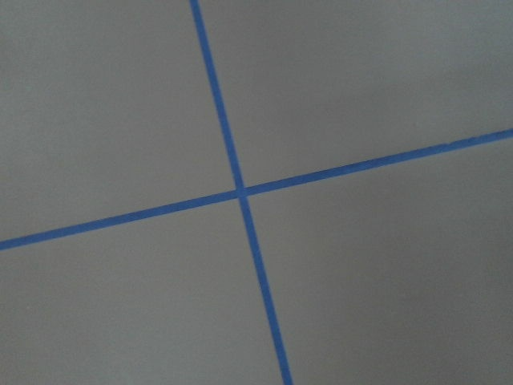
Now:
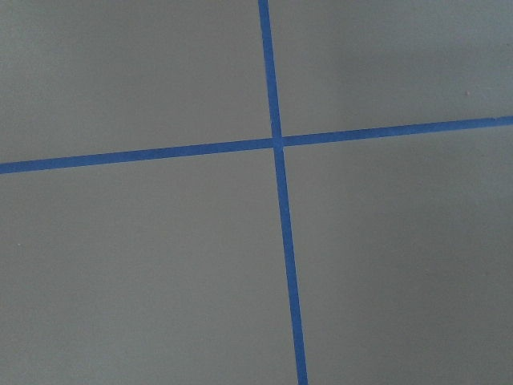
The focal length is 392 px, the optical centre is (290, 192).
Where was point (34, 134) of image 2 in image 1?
[54, 173]
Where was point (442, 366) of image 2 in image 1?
[459, 366]
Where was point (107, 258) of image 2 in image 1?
[127, 282]
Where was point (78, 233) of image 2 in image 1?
[100, 260]
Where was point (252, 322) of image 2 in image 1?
[267, 332]
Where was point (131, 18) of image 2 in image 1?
[131, 57]
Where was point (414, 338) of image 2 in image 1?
[427, 339]
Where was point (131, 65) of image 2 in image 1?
[134, 100]
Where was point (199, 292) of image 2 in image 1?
[215, 307]
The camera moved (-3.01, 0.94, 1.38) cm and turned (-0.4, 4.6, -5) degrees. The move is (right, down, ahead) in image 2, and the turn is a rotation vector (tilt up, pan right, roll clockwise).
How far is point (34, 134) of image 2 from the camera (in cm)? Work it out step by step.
Match in image 1: (54, 173)
Lens distortion: small
Corrected for the turn = (54, 173) rotated by (0.4, -4.6, 5) degrees = (12, 146)
Disparity in x = 12 - 34 = -22 px
Pixels from centre = 12 - 290 = -278 px
Depth = (focal length × move right - pixels from centre × move ahead) / disparity = (392 × (-3.01) - (-278) × 1.38) / (-22) = (-1179.92 - (-383.64)) / (-22) = -796.28 / (-22) = 36.2 cm
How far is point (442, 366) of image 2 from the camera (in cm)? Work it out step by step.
Match in image 1: (459, 366)
Lens distortion: small
Corrected for the turn = (459, 366) rotated by (0.4, -4.6, 5) degrees = (407, 370)
Disparity in x = 407 - 442 = -35 px
Pixels from centre = 407 - 290 = 117 px
Depth = (focal length × move right - pixels from centre × move ahead) / disparity = (392 × (-3.01) - 117 × 1.38) / (-35) = (-1179.92 - 161.46) / (-35) = -1341.38 / (-35) = 38.3 cm
